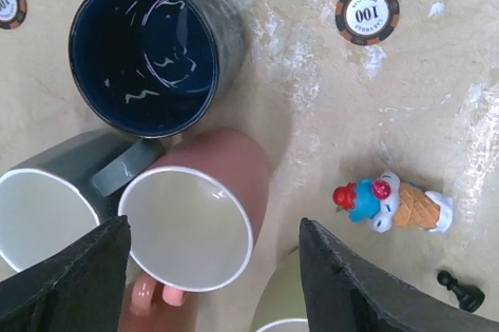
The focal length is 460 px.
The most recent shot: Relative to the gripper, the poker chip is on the right.
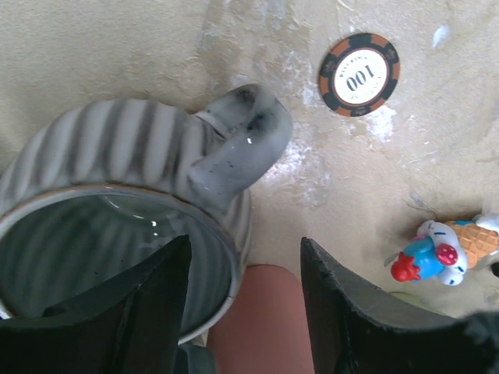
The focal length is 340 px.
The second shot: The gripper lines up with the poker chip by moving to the right.
